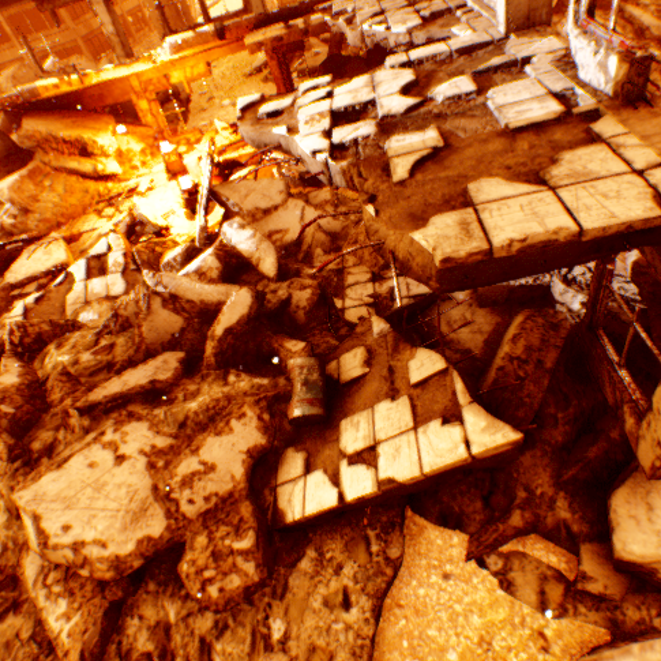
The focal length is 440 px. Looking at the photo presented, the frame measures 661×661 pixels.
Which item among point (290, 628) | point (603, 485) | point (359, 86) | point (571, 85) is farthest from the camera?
point (359, 86)

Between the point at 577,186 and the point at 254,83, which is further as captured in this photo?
the point at 254,83

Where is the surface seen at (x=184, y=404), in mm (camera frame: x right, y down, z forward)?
(-2141, 1073, 6457)

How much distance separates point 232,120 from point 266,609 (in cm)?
1630

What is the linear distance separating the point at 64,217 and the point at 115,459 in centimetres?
1130

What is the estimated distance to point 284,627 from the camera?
16.3ft

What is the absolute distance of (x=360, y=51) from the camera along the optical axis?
54.3 ft

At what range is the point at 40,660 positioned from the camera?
545 centimetres

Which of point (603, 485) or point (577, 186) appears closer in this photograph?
point (577, 186)

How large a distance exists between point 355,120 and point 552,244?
3378 mm

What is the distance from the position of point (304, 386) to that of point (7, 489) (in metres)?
4.37

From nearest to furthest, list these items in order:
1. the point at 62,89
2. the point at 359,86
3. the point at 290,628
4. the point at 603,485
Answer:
the point at 290,628 → the point at 603,485 → the point at 359,86 → the point at 62,89

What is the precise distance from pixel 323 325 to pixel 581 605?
16.5ft

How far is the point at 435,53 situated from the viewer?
5.92 m

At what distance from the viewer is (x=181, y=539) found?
5333 millimetres

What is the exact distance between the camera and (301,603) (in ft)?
16.7

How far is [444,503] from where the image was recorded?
5765 mm

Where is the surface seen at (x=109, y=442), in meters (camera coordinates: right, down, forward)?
(-2.96, 1.49, 5.91)

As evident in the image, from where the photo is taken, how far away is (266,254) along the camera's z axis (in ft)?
25.3

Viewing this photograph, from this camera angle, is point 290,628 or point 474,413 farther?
point 290,628

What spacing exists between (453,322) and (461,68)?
3604 mm

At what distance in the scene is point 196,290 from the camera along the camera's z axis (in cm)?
750

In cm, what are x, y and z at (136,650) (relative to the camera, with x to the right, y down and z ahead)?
(-223, 369, 514)
